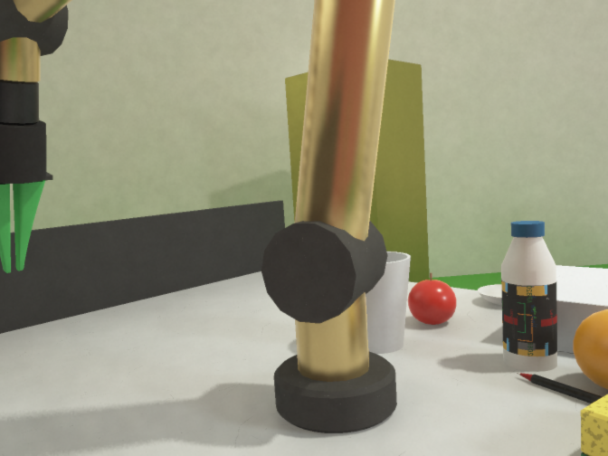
### How much distance separates the camera from the pen at pixel (562,388)?
453 millimeters

### How much distance separates the camera from the bottle at pixel (529,300)?
499 millimeters

### How much distance separates the camera from the spot at (607,435)?
338 millimeters

### How much distance separates the camera from the spot at (306,153)?
411 millimeters

